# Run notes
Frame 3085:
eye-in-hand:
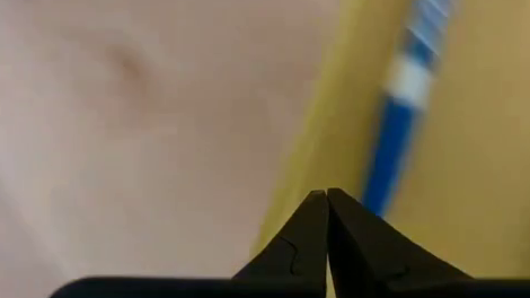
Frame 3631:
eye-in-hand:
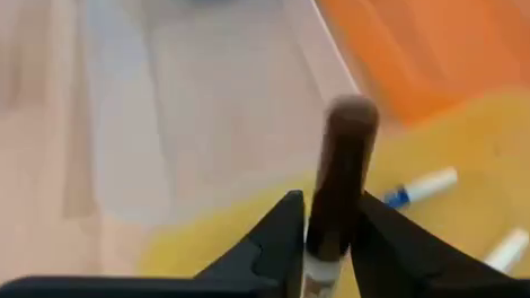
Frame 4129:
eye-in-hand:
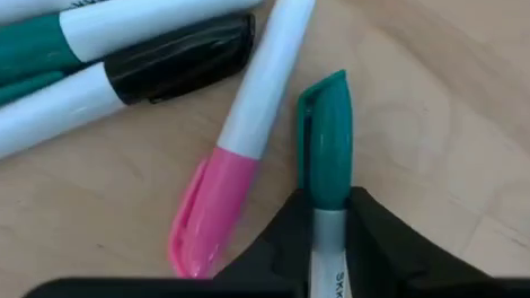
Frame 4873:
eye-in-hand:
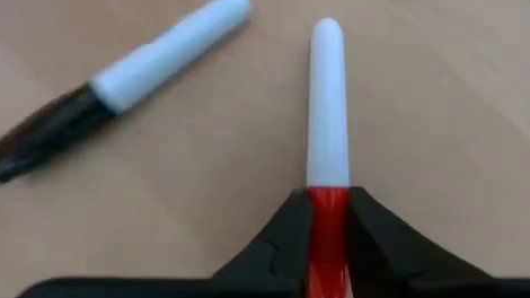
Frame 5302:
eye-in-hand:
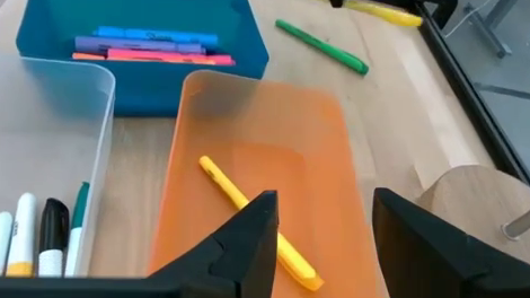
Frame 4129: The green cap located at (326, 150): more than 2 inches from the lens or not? yes
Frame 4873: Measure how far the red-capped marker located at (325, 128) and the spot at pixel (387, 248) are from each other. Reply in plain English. The vector from the red-capped marker located at (325, 128) to the spot at pixel (387, 248) has a length of 1.7 inches.
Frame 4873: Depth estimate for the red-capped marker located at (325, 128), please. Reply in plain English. The depth of the red-capped marker located at (325, 128) is 4.0 inches.
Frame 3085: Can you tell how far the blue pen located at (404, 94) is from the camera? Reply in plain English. The camera sees the blue pen located at (404, 94) at a depth of 4.8 inches.
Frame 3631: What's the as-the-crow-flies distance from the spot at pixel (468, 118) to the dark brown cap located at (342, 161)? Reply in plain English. In the real scene, the spot at pixel (468, 118) and the dark brown cap located at (342, 161) are separated by 6.7 inches, point to point.
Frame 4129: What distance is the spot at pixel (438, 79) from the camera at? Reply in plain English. The spot at pixel (438, 79) appears at a camera distance of 3.8 inches.
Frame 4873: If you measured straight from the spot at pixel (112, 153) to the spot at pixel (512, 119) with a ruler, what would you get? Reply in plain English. As the crow flies, the spot at pixel (112, 153) to the spot at pixel (512, 119) is 5.1 inches.
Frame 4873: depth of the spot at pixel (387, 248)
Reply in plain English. The photo places the spot at pixel (387, 248) at a depth of 2.7 inches.
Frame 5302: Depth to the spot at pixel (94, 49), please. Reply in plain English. Seen from the camera, the spot at pixel (94, 49) lies at a depth of 13.8 inches.
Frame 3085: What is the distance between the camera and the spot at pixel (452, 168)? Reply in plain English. The photo places the spot at pixel (452, 168) at a depth of 4.9 inches.
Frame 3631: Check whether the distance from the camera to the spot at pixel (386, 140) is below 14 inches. yes
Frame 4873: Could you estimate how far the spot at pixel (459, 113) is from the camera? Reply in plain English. The spot at pixel (459, 113) lies at roughly 4.5 inches from the camera.
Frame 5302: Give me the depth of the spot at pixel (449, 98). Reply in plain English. The range from the camera to the spot at pixel (449, 98) is 18.3 inches.
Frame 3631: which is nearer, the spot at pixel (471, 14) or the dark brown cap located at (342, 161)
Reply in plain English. Checking the spot at pixel (471, 14) against the dark brown cap located at (342, 161), the one with less depth is the dark brown cap located at (342, 161).
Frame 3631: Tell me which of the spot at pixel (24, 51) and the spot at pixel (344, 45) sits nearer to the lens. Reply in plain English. Looking at the spot at pixel (24, 51) and the spot at pixel (344, 45), what sits nearer the lens is the spot at pixel (344, 45).
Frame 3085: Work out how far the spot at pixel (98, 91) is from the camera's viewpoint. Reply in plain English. From the lens, the spot at pixel (98, 91) is about 5.4 inches away.
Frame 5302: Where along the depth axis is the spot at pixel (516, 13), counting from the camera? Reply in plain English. The camera sees the spot at pixel (516, 13) at a depth of 123.8 inches.
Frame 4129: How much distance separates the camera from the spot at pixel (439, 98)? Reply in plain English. Seen from the camera, the spot at pixel (439, 98) lies at a depth of 3.9 inches.
